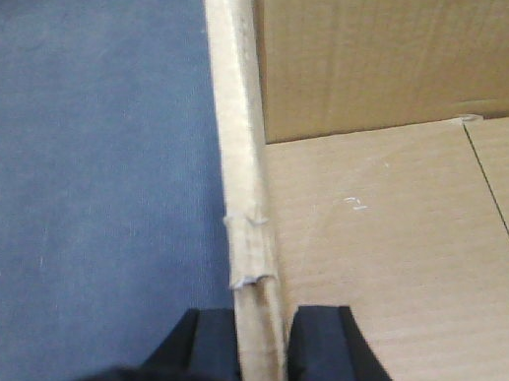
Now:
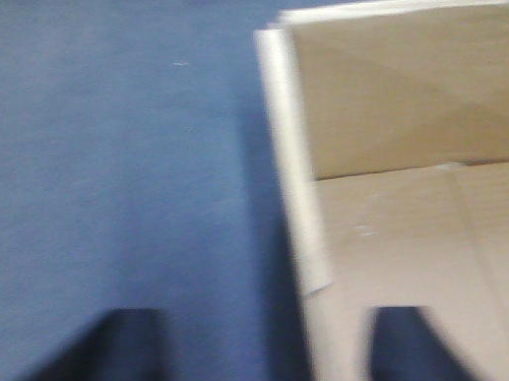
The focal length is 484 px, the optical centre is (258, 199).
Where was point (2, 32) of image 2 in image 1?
out of view
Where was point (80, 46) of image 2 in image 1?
[73, 111]
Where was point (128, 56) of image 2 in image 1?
[121, 121]
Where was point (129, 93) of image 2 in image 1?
[121, 159]
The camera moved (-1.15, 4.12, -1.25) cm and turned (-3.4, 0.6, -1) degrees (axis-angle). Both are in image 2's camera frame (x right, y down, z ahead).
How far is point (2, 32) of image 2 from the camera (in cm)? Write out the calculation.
Same point in image 1: out of view, so can't triangulate
Estimated depth ≈ 61.4 cm
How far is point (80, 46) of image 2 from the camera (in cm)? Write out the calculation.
Same point in image 1: (73, 111)
Lens distortion: small
Without the rotation = (73, 111) rotated by (3.4, -0.6, 1) degrees = (67, 77)
Shift in y = 77 − 46 = 31 px
Pixels from centre = 77 − 199 = -122 px
Depth = (focal length × move down − pixels from centre × move ahead) ÷ shift = (484 × 4.12 − (-122) × (-1.25)) ÷ 31 = (1994.08 − 152.5) ÷ 31 = 1841.58 ÷ 31 = 59.4 cm
